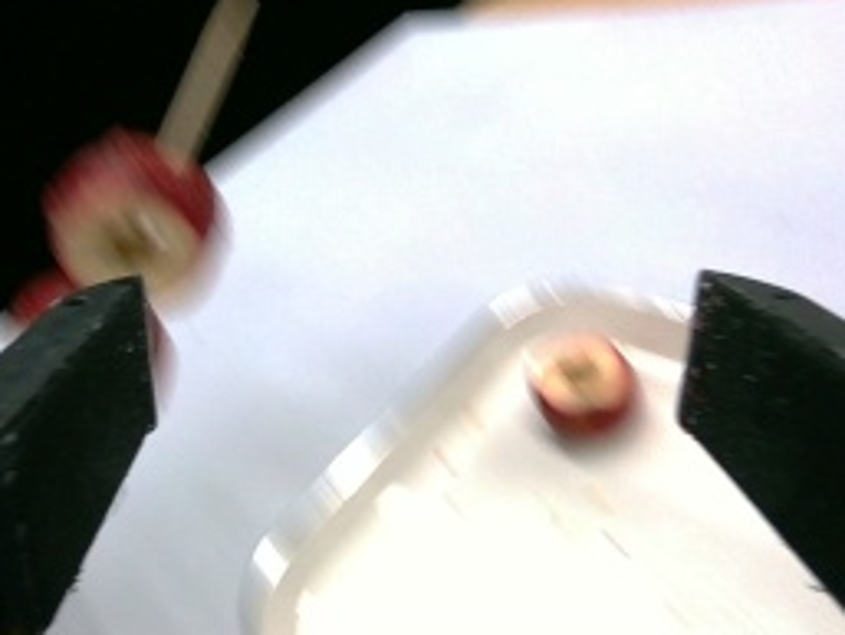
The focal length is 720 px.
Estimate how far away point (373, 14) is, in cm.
160.6
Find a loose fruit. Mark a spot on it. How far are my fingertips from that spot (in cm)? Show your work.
Where the fingertips would meet: pixel (410, 307), depth ≈ 11.2 cm
Loose fruit: pixel (583, 380), depth ≈ 20.5 cm
Forward = object depth − fingertip depth = 20.5 − 11.2 = 9.3 cm
Right of the fingertips ≈ 5.7 cm
Down from the fingertips ≈ 2.6 cm
Distance = √(forward² + right² + down²) = √(9.3² + 5.7² + 2.6²) = 11.2 cm
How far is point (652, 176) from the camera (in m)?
0.300
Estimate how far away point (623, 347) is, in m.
0.227
